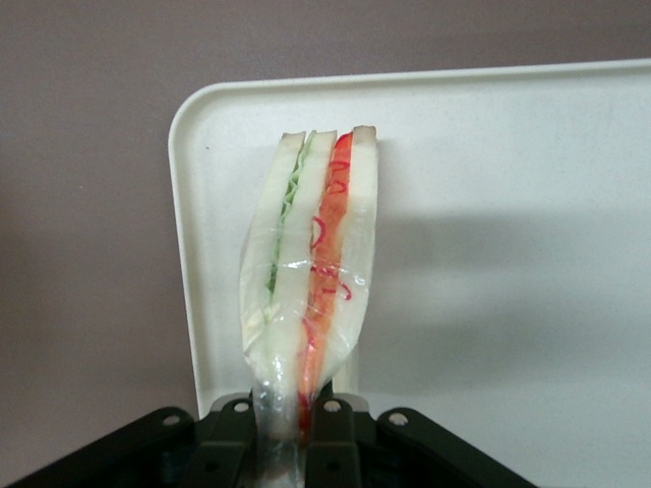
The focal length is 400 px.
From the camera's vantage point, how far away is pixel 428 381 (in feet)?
0.79

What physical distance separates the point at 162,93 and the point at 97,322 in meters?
0.15

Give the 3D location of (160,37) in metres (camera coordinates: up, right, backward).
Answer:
(0.118, -0.093, -0.218)

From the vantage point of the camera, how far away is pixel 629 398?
0.765 feet

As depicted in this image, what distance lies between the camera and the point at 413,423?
0.350ft

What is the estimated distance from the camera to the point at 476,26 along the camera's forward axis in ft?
0.67

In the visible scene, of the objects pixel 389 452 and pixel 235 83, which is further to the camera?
pixel 235 83

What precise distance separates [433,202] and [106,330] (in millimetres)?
223

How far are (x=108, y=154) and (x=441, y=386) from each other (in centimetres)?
24.6

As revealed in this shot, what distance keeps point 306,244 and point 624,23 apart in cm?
19.8

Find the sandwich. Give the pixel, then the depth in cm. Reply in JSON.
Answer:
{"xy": [310, 263], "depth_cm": 14.1}

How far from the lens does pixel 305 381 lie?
123 mm

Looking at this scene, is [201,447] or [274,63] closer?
[201,447]

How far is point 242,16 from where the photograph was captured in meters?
0.21

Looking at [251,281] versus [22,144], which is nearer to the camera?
[251,281]

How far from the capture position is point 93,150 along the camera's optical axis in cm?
23.4

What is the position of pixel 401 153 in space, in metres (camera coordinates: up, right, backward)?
(0.053, 0.040, -0.216)

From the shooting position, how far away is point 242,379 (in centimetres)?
25.2
